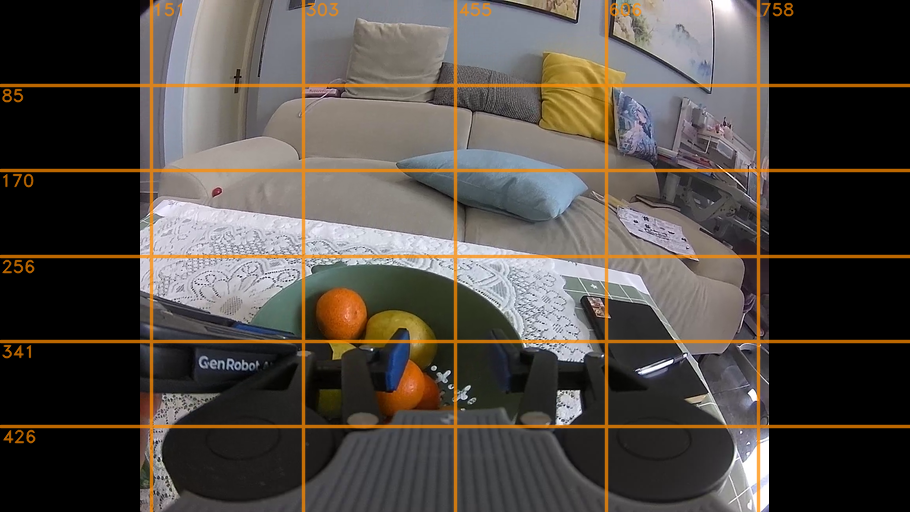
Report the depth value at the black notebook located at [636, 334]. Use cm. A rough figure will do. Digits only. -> 34
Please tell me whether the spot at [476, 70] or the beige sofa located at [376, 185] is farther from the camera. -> spot at [476, 70]
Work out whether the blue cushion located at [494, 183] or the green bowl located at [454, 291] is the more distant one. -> blue cushion
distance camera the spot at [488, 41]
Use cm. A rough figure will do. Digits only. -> 110
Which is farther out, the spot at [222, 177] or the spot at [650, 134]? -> spot at [650, 134]
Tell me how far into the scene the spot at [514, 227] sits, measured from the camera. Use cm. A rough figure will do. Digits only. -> 66
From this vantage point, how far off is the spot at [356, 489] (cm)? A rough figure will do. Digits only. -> 4
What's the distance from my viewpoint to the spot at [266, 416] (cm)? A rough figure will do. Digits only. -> 5
